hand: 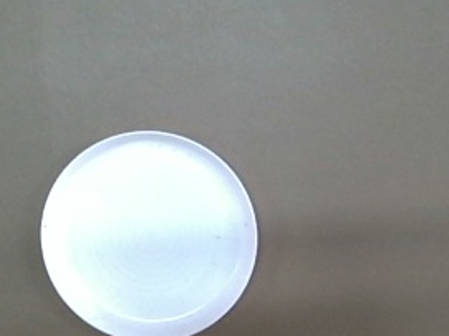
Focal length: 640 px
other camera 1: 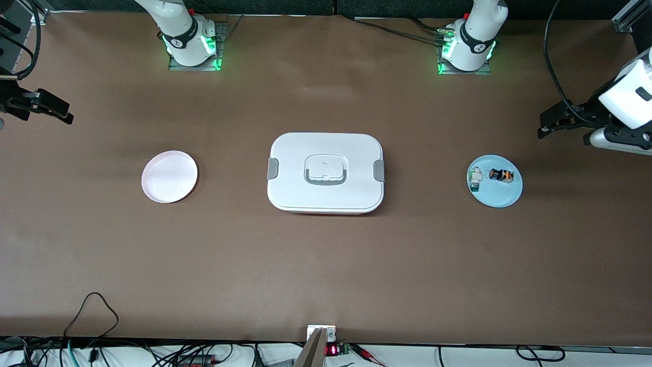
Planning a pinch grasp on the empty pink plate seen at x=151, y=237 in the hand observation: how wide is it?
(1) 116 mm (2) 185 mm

(2) 185 mm

